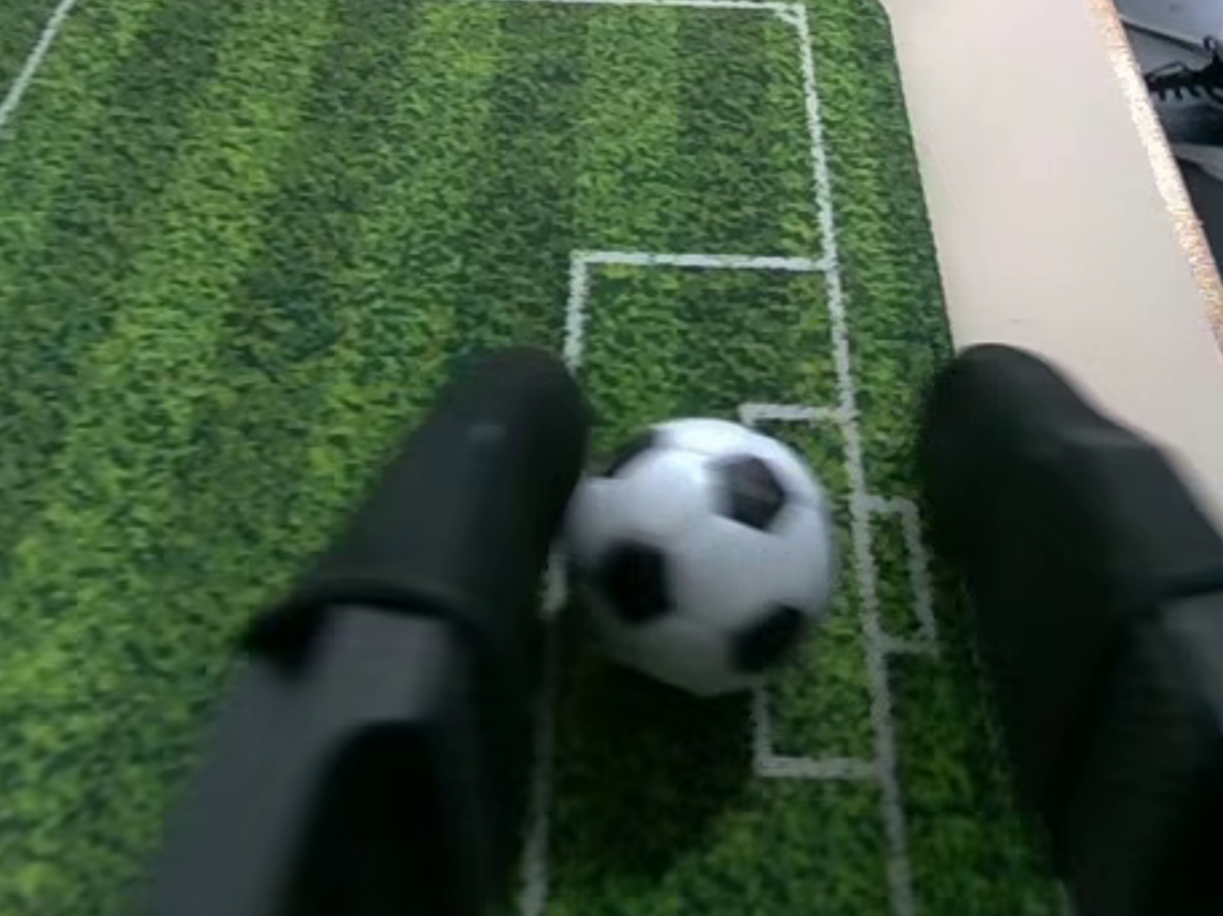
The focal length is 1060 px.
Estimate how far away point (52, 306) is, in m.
0.122
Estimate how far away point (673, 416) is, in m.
0.111
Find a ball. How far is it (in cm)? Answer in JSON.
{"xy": [702, 550], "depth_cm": 8.7}
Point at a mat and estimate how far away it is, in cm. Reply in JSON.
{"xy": [226, 234], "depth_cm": 12.9}
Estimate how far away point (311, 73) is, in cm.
14.7
